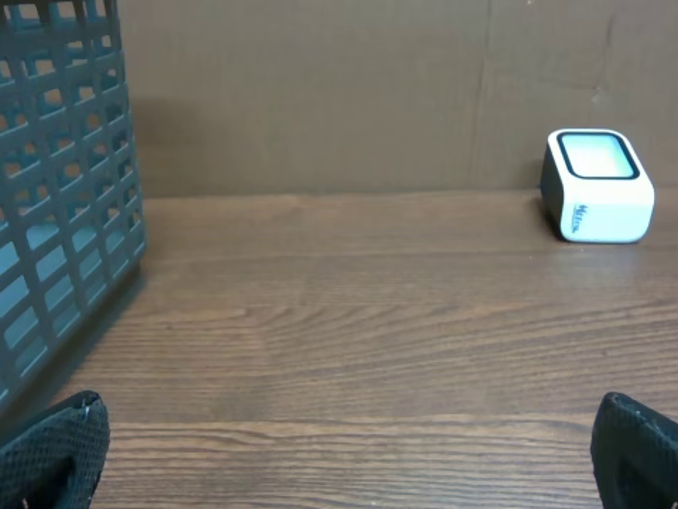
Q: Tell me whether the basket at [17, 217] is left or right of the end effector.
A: left
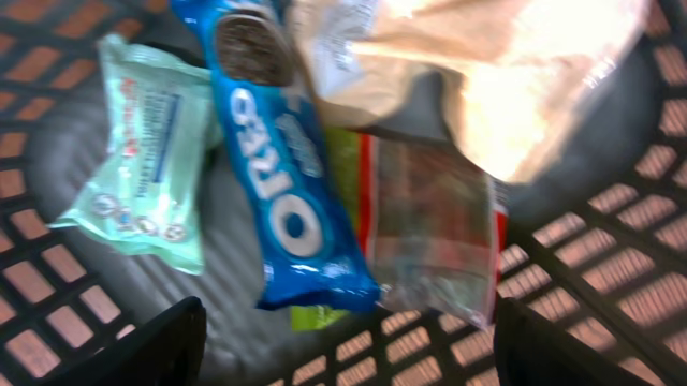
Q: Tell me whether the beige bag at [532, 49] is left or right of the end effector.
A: right
